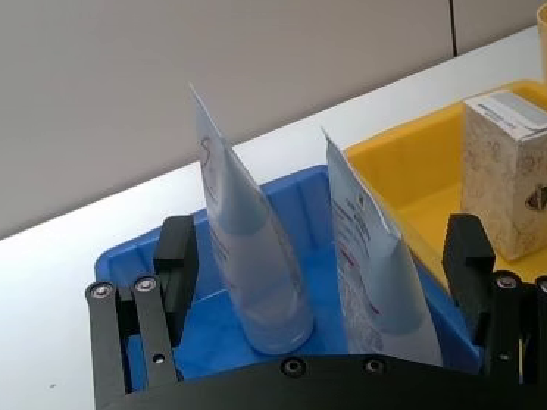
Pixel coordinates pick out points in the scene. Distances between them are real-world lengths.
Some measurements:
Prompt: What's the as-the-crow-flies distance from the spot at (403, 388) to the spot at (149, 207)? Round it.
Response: About 43 cm.

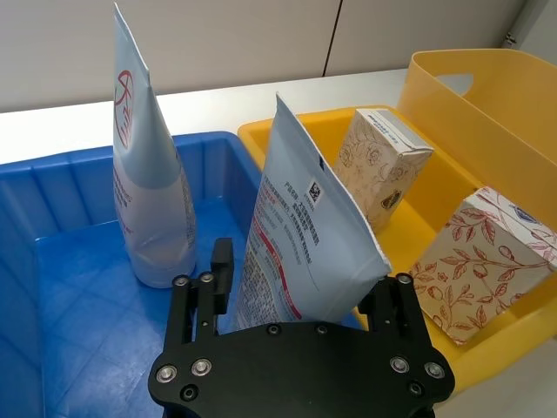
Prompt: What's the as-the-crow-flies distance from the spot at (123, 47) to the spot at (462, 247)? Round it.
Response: About 23 cm.

